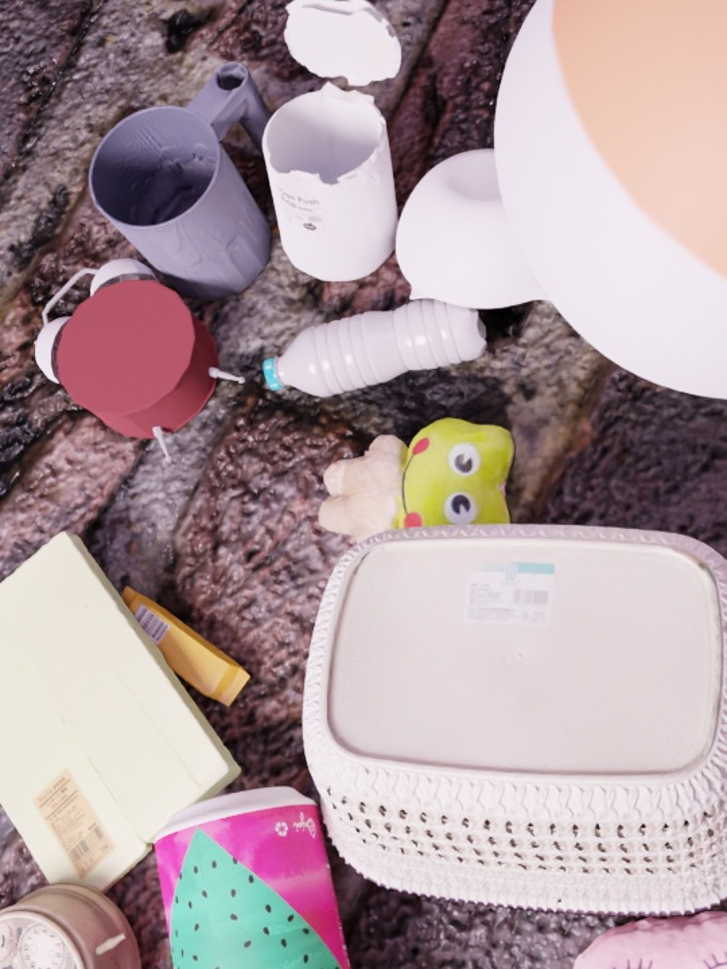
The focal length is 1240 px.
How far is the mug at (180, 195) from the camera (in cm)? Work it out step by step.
Edge pixels: (222, 66), (221, 298)
True size ≈ 14.7 cm
Size in the image = sqrt((222 - 221)^2 + (298 - 66)^2) = 232 px
Distance from the camera = focal length * true size / size in the image = 1240 * 14.7 / 232 = 78.6 cm
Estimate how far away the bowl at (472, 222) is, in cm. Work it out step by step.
Edge pixels: (451, 156), (505, 307)
True size ≈ 9.6 cm
Size in the image = sqrt((505 - 451)^2 + (307 - 156)^2) = 160 px
Distance from the camera = focal length * true size / size in the image = 1240 * 9.6 / 160 = 74.4 cm
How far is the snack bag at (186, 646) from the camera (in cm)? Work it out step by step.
Edge pixels: (122, 591), (247, 683)
True size ≈ 9.3 cm
Size in the image = sqrt((247 - 122)^2 + (683 - 591)^2) = 155 px
Distance from the camera = focal length * true size / size in the image = 1240 * 9.3 / 155 = 74.4 cm
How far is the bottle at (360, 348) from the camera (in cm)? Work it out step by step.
Edge pixels: (263, 376), (480, 321)
True size ≈ 13.6 cm
Size in the image = sqrt((480 - 263)^2 + (376 - 321)^2) = 224 px
Distance from the camera = focal length * true size / size in the image = 1240 * 13.6 / 224 = 75.3 cm
